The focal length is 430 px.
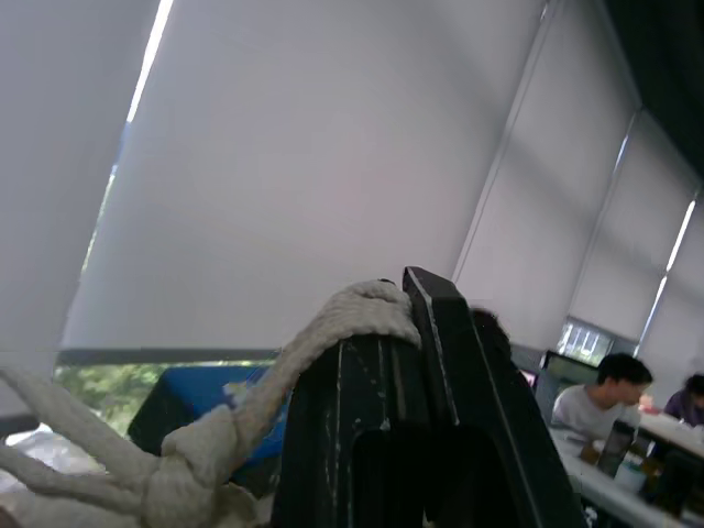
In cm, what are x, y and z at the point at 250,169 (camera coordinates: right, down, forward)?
(-19.7, -17.7, 81.6)

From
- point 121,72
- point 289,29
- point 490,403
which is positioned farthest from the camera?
point 289,29

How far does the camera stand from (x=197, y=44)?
2.277 ft

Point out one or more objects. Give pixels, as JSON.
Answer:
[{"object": "person", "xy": [606, 396]}]

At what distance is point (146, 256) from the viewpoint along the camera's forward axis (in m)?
0.718

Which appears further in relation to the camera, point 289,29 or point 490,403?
point 289,29

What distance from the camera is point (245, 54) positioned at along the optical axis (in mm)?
759

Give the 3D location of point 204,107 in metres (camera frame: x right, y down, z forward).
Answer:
(-0.256, -0.266, 0.731)

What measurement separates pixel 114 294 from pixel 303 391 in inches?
28.86

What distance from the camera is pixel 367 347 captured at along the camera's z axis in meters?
0.068

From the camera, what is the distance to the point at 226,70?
2.434 ft

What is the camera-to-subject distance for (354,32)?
0.879m

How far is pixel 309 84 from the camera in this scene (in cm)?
85.0

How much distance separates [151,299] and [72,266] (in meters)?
0.163

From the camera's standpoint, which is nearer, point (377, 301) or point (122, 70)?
point (377, 301)

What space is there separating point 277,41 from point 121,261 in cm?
47.7

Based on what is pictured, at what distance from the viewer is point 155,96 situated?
66.1 cm

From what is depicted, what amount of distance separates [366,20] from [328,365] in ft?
3.190
